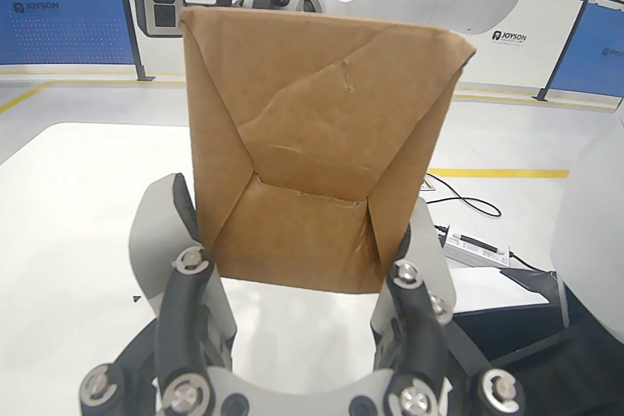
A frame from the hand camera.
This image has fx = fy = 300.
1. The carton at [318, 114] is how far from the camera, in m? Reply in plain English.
The distance between the lens and the carton at [318, 114] is 0.086m.
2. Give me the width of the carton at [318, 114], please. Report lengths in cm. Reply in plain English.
A grasp on the carton at [318, 114] requires a jaw opening of about 7.4cm.
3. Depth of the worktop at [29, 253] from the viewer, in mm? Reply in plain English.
Along the camera's viewing axis, the worktop at [29, 253] is 322mm out.
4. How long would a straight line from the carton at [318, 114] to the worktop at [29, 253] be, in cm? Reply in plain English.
The actual distance between the carton at [318, 114] and the worktop at [29, 253] is close to 39.8cm.
